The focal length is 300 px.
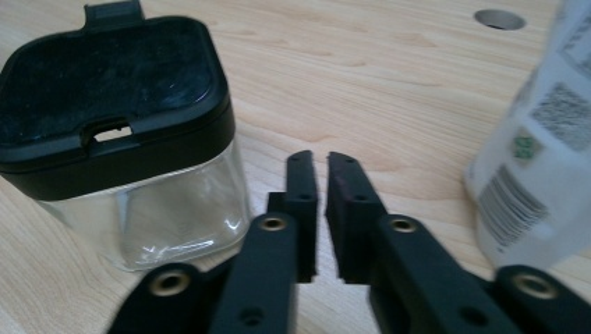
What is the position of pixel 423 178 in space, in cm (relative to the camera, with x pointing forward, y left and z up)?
(18.0, -7.6, -0.7)

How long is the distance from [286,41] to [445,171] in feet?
0.633

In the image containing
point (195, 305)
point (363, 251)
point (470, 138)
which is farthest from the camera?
point (470, 138)

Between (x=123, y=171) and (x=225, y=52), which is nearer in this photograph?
(x=123, y=171)

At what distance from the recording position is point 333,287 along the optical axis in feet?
0.458

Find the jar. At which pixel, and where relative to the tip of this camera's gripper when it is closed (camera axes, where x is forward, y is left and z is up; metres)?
(119, 117), offset (-0.025, 0.060, 0.021)

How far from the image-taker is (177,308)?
0.052m

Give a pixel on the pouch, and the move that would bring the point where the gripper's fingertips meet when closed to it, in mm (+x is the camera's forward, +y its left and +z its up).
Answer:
(544, 139), offset (-5, -80, 16)

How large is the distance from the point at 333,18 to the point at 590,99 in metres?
0.270

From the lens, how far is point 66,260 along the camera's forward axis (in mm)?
151

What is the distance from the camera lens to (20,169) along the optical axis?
3.14 inches

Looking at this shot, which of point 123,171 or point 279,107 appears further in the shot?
point 279,107

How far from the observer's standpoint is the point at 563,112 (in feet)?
0.329

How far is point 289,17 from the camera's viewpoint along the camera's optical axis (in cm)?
32.4

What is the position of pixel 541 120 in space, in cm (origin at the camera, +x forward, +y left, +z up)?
(10.8, -8.8, 1.7)

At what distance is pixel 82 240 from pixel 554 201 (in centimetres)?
21.2

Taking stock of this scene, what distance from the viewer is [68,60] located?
10.6 cm

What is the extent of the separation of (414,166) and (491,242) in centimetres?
6.1

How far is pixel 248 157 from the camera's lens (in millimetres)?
194
